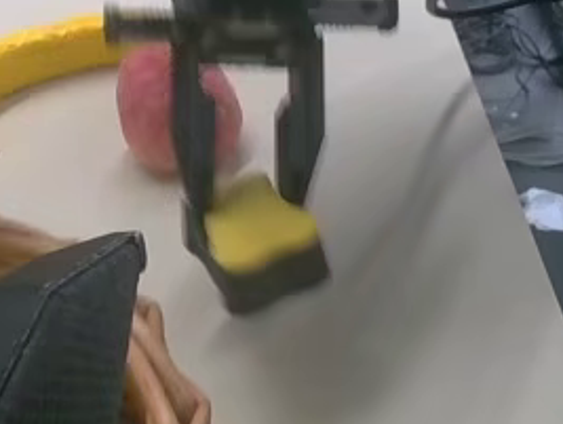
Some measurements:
Prompt: what's the real distance point (376, 328) to point (410, 98)
Answer in millimeters. Return JSON.
Response: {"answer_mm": 164}

Prompt: How far is point (363, 212) from point (36, 79)? Answer in millimeters. Return JSON.
Response: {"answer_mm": 217}

Prompt: How far is point (376, 328) from me, looking through this camera? Answer in millimeters. Return JSON.
Response: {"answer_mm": 331}

